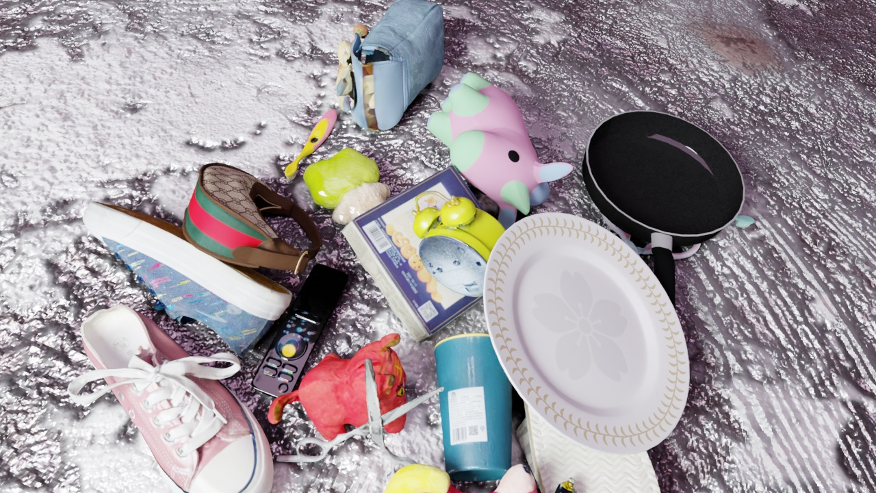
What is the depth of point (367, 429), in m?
0.539
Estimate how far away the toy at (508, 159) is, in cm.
77.8
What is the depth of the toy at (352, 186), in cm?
73.5
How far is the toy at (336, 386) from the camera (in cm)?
57.1
